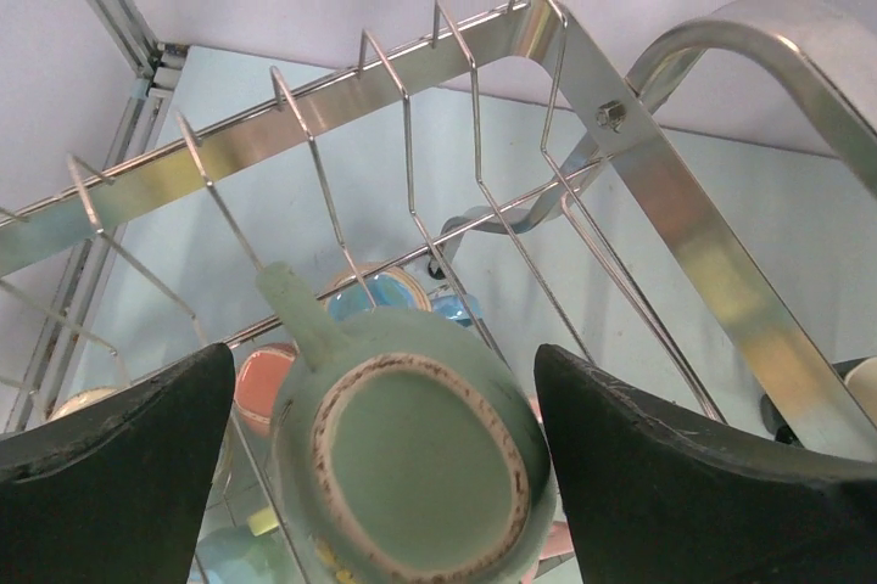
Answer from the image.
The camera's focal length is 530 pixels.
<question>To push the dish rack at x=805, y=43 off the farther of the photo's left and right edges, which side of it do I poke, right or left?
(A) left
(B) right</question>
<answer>B</answer>
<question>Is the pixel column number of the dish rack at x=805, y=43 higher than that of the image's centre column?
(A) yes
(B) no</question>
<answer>A</answer>
